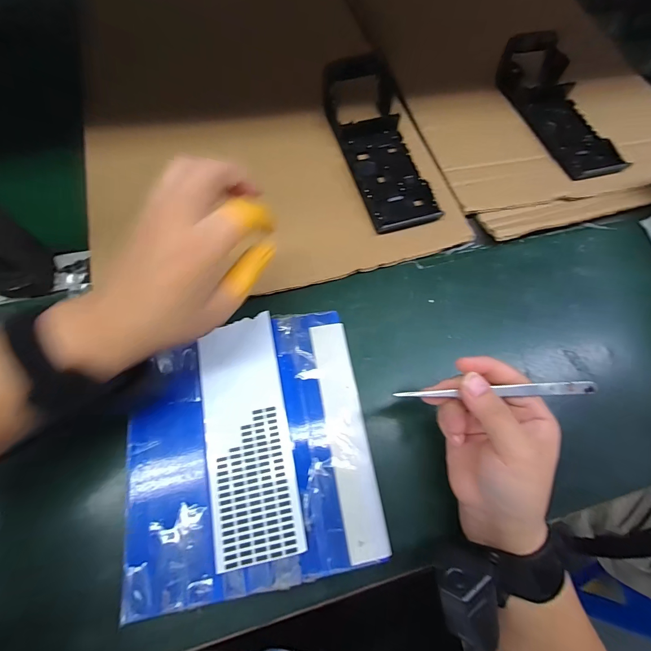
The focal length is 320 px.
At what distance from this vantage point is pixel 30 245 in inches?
11.58

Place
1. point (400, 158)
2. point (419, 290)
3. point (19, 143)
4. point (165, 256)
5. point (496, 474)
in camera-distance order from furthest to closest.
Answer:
1. point (19, 143)
2. point (400, 158)
3. point (419, 290)
4. point (496, 474)
5. point (165, 256)

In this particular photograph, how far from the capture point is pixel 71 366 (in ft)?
0.571

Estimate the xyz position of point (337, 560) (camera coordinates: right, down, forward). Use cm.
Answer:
(0.9, 17.5, 24.0)

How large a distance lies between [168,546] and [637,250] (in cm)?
55.4

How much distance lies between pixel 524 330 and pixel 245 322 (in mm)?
281

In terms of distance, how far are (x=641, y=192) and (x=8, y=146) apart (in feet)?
2.726

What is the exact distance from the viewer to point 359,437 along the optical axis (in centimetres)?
27.4

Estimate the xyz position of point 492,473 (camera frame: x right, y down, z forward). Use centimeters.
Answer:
(10.5, 9.3, 20.2)

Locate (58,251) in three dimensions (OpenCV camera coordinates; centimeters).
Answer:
(-26.9, -7.4, 32.6)

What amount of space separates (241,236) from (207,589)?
0.246 m

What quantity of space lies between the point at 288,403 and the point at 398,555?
14.3 cm

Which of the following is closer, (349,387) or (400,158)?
(349,387)

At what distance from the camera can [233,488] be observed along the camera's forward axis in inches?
9.90

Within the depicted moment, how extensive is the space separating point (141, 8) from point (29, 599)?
812 mm

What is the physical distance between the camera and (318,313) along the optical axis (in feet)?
1.025

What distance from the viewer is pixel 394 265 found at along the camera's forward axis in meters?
0.340

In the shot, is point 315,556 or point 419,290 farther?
point 419,290

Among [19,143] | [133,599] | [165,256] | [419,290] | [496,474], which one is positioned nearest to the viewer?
[165,256]

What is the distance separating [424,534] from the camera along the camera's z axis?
0.251m

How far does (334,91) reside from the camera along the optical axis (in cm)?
38.7

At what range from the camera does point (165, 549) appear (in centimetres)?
23.7
